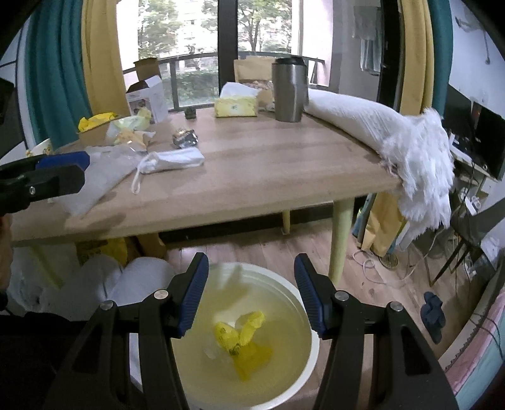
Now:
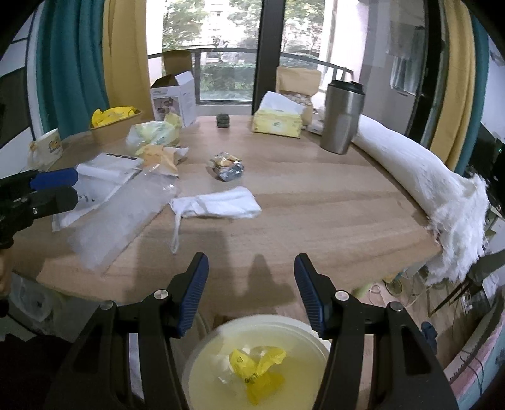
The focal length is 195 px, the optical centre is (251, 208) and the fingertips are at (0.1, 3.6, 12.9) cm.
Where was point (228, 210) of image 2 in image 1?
[177, 159]
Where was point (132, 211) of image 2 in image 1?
[108, 174]
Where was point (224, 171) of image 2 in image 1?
[180, 140]
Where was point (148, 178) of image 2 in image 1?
[121, 151]
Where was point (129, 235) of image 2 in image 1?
[104, 191]
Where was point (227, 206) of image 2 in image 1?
[176, 157]
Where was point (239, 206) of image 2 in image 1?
[186, 156]
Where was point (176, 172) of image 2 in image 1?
[145, 148]
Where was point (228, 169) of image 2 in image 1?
[184, 138]
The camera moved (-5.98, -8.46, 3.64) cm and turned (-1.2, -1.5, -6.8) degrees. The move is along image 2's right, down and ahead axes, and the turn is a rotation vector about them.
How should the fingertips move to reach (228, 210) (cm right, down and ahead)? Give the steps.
In image 1: (177, 159)
Lens distortion: too large to triangulate
Depth ≈ 20.8 cm
Right of the camera = (x - centre x) × depth / focal length = (228 - 251) × 20.8 / 195 = -2.5 cm
Down from the camera = (y - centre y) × depth / focal length = (210 - 208) × 20.8 / 195 = 0.2 cm
From the fingertips = (right, down, depth) - fingertips = (-2.5, 0.2, 20.8) - (0.1, 3.6, 12.9) = (-2.6, -3.4, 7.9) cm
If I closed now, would that point be between the fingertips? no
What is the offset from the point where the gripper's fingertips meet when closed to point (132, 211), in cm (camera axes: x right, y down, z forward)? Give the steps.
In image 1: (108, 174)
Lens distortion: too large to triangulate
Depth ≈ 20.7 cm
Right of the camera ≈ -14.5 cm
Down from the camera ≈ 0.3 cm
From the fingertips = (right, down, depth) - fingertips = (-14.5, 0.3, 20.7) - (0.1, 3.6, 12.9) = (-14.6, -3.3, 7.8) cm
If I closed now, would that point be between the fingertips? no
